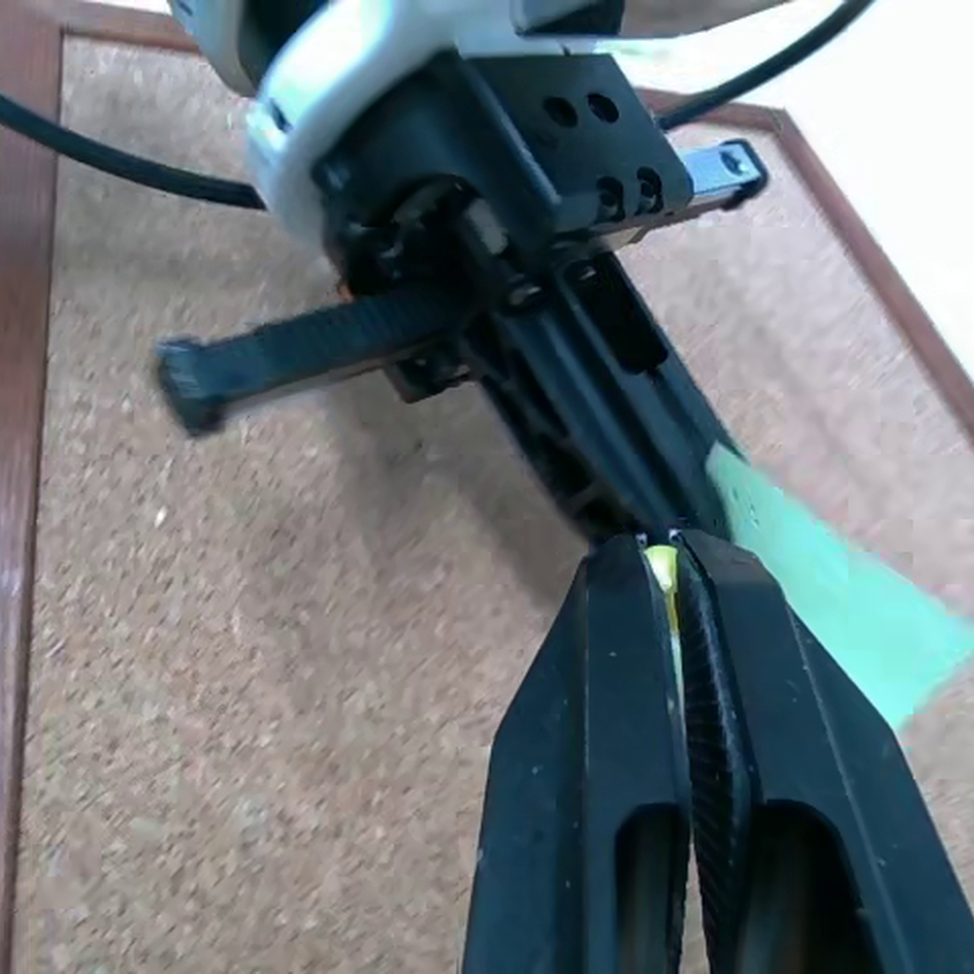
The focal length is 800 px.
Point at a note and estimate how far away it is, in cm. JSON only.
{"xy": [832, 579], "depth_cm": 12.5}
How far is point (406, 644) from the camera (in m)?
0.161
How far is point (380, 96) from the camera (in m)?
0.118
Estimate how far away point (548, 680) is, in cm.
7.1
